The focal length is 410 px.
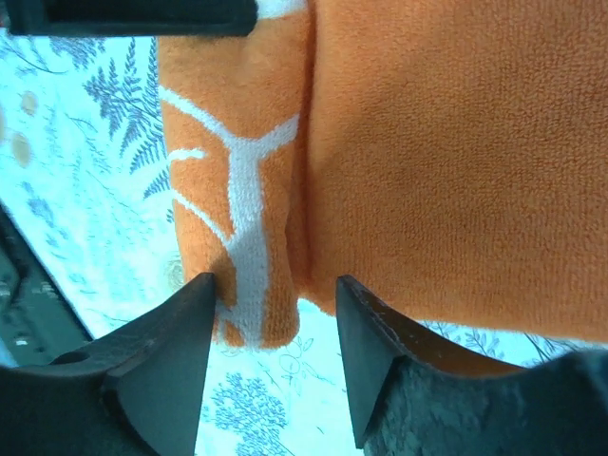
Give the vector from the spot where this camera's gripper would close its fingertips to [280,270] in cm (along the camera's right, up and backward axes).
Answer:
(0.2, 0.4, -0.2)

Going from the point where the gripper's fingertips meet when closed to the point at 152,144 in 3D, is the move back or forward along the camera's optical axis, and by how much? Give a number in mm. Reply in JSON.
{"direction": "forward", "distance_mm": 83}

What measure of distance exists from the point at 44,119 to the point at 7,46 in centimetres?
6.0

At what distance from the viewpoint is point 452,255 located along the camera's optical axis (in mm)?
144

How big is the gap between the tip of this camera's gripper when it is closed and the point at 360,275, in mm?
34

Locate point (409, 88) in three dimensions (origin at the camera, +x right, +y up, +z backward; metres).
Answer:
(0.035, 0.047, -0.141)

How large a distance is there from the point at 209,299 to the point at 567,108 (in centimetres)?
12.2

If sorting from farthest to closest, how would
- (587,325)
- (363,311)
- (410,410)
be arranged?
(587,325), (363,311), (410,410)

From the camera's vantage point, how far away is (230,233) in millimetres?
147

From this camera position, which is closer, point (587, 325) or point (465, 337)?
point (587, 325)

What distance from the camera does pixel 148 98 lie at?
8.89 inches

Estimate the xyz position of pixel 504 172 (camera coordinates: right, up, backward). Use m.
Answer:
(0.063, 0.017, -0.134)

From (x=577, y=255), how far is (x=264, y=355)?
0.512ft

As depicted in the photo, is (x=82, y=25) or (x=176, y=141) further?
(x=176, y=141)

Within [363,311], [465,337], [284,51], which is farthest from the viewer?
[465,337]

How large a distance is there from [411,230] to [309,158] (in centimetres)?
4.7

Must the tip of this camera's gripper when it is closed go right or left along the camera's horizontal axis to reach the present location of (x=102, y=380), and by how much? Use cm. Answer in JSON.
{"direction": "left", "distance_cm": 1.7}

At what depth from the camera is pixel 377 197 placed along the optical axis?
152 mm

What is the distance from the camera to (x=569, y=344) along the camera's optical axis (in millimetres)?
156

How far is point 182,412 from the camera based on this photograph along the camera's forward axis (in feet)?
0.32

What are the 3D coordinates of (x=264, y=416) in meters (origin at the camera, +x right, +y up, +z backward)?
(-0.023, -0.110, -0.236)

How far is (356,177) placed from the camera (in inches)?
6.04

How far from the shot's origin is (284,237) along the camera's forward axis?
0.15 metres

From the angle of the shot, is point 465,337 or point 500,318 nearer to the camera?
point 500,318

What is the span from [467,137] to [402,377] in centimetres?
9.2

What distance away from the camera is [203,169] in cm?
14.7

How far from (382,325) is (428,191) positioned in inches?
2.56
